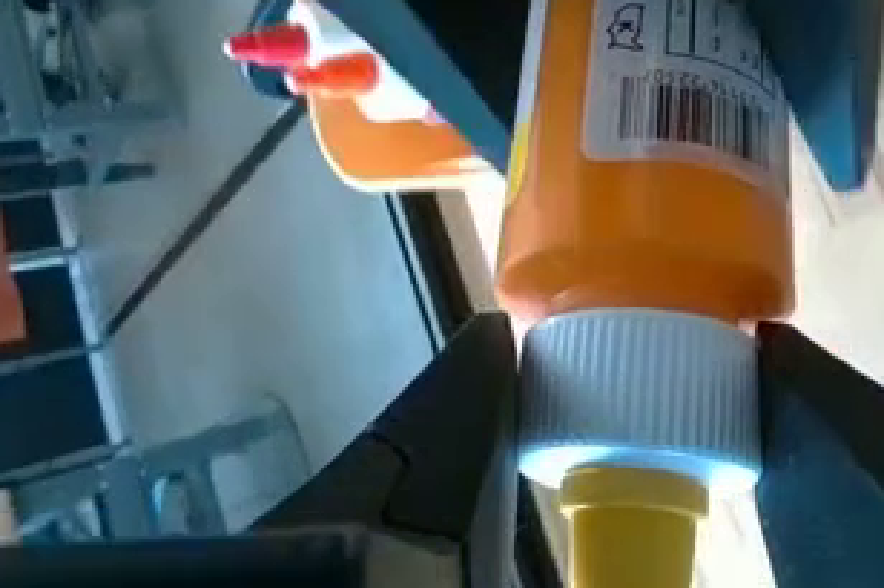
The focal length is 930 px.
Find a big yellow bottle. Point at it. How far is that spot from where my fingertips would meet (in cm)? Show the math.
Where the fingertips would meet: at (666, 374), depth ~ 11.0 cm
Big yellow bottle: at (647, 216), depth ~ 9.5 cm
Forward = object depth - fingertip depth = 9.5 - 11.0 = -1.5 cm
Right of the fingertips ~ -0.3 cm
Down from the fingertips ~ -1.9 cm
Distance = sqrt(forward**2 + right**2 + down**2) = sqrt((-1.5)**2 + (-0.3)**2 + (-1.9)**2) = 2.4 cm
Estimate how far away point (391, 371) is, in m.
2.35
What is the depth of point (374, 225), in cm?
230.1
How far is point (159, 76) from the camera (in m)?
3.36
